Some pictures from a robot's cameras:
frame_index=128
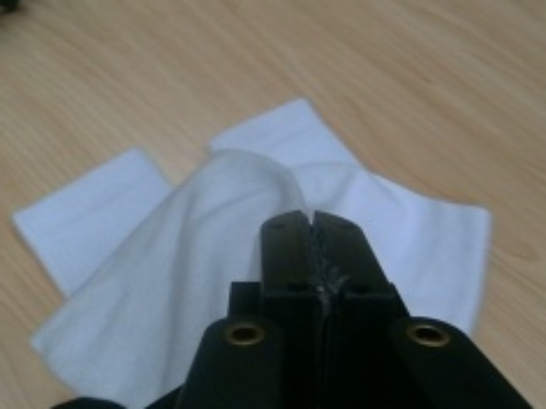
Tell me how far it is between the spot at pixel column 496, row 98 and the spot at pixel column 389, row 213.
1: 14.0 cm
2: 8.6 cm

1

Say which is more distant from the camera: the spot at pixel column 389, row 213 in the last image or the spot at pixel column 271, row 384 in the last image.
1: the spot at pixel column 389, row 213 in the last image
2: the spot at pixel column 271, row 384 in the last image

1

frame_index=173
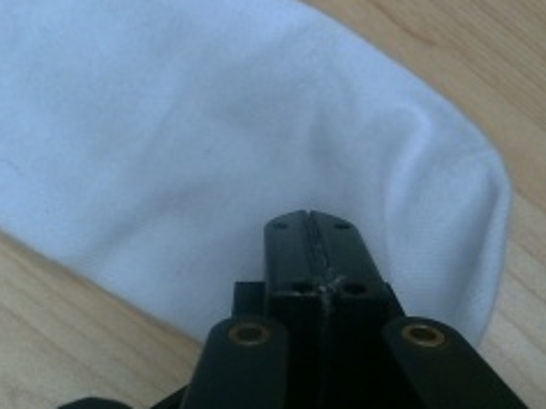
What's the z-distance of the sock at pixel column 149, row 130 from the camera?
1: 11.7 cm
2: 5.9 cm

1

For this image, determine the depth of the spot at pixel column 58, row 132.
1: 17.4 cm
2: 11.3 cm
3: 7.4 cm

2

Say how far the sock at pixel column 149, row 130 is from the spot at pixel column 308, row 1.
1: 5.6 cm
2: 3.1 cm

1

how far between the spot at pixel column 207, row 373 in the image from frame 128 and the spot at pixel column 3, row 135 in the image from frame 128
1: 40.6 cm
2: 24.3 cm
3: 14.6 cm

2

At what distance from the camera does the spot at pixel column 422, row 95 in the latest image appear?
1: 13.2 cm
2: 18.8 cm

1

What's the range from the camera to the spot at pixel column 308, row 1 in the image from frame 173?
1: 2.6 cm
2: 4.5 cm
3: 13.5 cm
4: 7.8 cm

3

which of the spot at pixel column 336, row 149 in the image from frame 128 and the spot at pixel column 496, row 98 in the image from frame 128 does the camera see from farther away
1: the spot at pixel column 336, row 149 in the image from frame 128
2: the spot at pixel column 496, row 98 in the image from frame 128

2

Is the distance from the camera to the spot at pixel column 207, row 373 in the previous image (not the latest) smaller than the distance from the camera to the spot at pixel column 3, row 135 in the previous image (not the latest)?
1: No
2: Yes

2

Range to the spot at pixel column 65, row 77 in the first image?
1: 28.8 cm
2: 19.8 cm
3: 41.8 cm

1

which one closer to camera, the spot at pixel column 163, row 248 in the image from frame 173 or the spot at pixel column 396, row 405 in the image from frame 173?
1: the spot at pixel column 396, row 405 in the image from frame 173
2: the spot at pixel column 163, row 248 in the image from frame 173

1

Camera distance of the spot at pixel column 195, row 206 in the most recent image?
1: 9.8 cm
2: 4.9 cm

1

